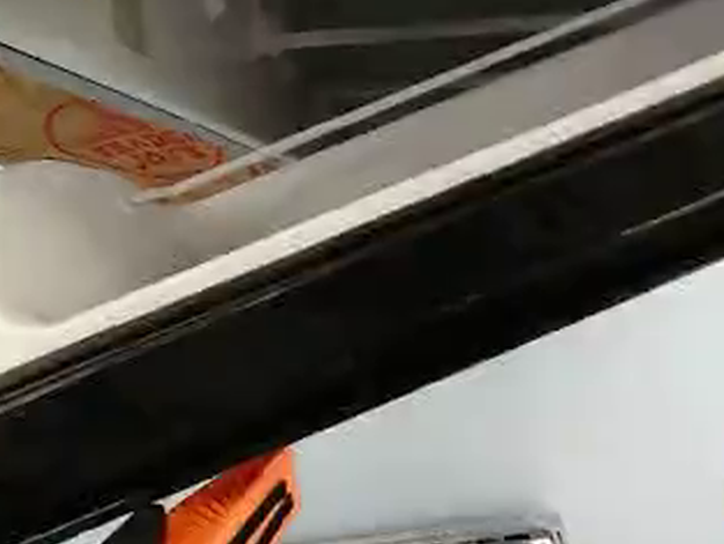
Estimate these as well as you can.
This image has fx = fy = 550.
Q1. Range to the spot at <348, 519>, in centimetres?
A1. 96.1 cm

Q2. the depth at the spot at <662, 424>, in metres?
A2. 0.859 m

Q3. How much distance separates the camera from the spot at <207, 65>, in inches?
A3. 16.7 in

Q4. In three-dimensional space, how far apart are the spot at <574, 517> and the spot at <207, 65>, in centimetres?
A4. 87.3 cm

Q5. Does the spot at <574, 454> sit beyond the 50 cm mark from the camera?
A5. yes

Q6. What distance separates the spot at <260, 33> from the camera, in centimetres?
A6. 50.1 cm

